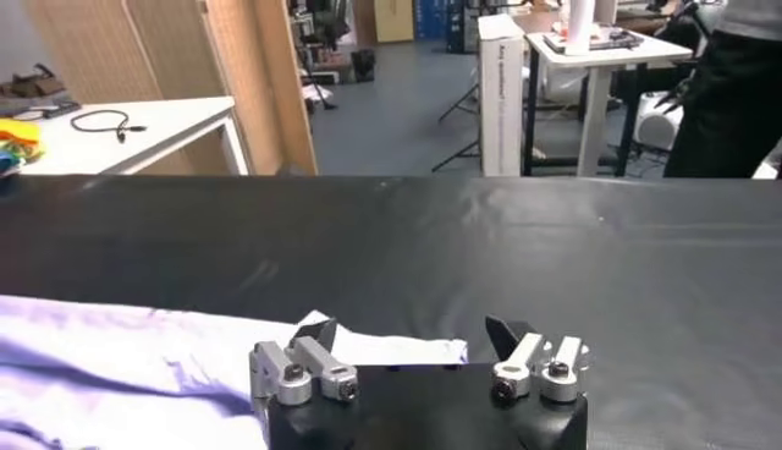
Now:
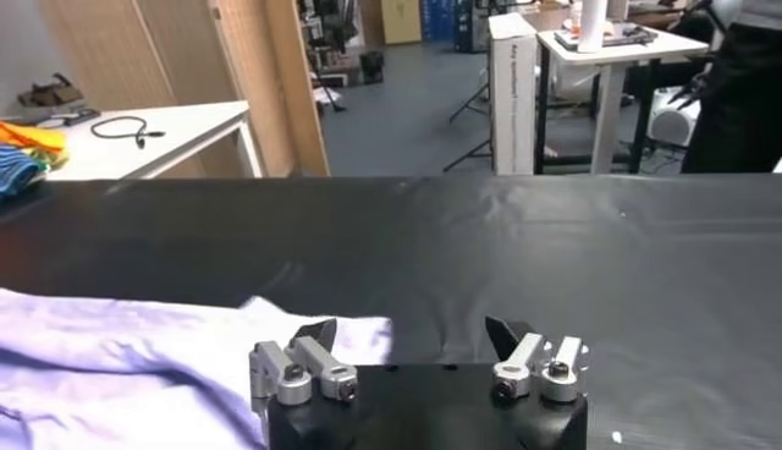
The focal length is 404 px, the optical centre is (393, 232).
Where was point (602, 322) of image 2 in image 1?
[579, 326]
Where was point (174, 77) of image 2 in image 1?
[160, 71]
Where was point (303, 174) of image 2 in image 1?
[291, 172]
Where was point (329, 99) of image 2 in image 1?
[319, 97]
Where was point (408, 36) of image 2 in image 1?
[401, 34]
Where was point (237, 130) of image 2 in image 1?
[222, 126]
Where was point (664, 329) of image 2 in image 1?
[639, 334]
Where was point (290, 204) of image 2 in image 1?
[270, 203]
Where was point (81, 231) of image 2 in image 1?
[54, 227]
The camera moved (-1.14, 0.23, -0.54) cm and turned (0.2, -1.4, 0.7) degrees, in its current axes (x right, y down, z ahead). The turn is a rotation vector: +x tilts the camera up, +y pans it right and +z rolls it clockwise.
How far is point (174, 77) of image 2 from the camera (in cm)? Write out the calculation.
In image 1: (160, 71)
Lens distortion: small
Without the rotation = (160, 71) rotated by (-0.2, 1.4, -0.7) degrees = (171, 78)
Disparity in x = 171 - 174 = -3 px, too small to triangulate
Depth by eye ≈ 209.8 cm
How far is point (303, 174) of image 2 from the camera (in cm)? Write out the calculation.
In image 1: (291, 172)
Lens distortion: small
Without the rotation = (291, 172) rotated by (-0.2, 1.4, -0.7) degrees = (301, 175)
Disparity in x = 301 - 303 = -2 px, too small to triangulate
Depth by eye ≈ 261.2 cm
